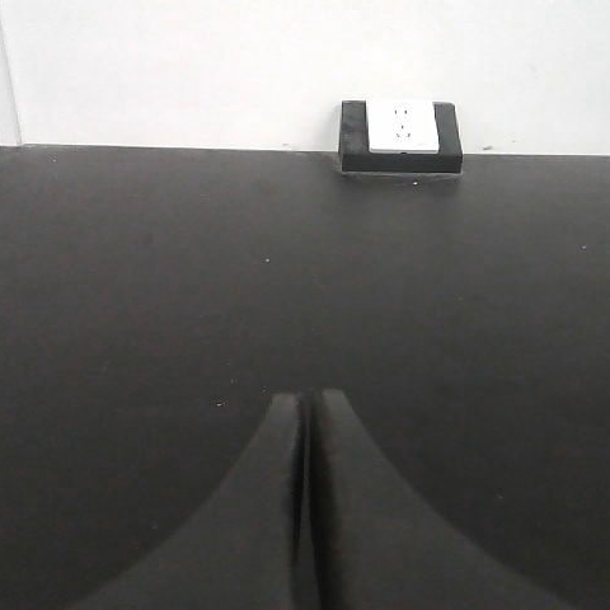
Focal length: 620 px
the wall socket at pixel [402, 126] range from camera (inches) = 30.7
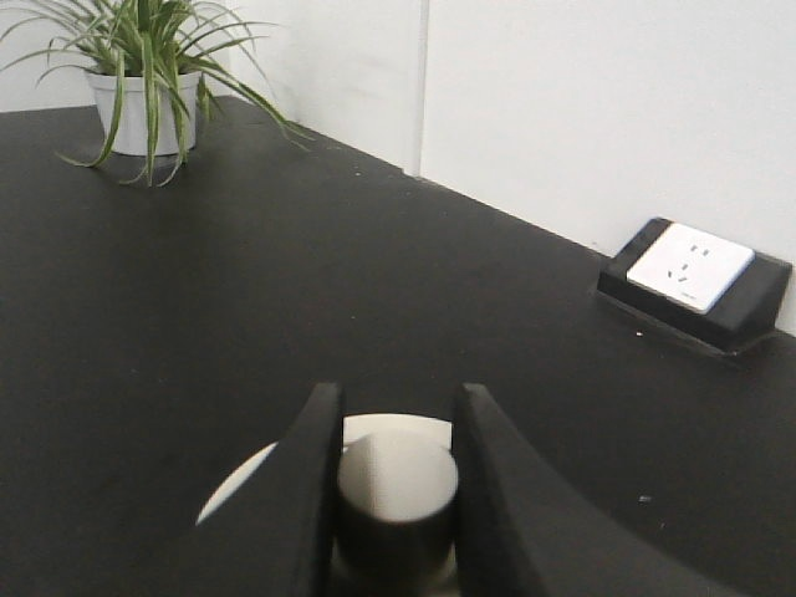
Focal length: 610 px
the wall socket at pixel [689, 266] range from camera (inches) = 24.2
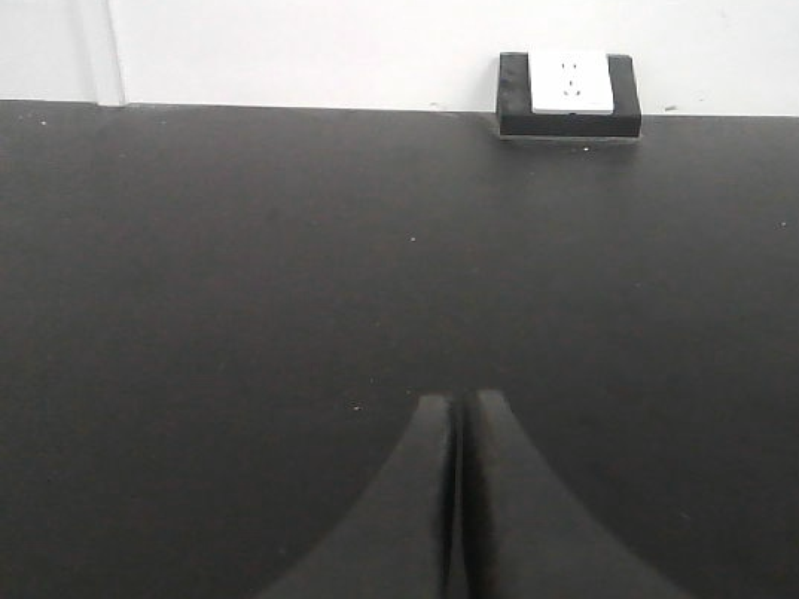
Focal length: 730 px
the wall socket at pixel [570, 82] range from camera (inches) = 30.8
